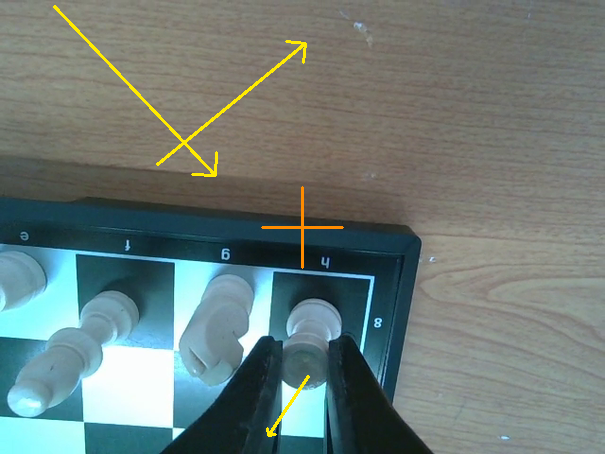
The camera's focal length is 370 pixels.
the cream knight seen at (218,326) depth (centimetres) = 9.3
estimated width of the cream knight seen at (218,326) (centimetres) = 1.4
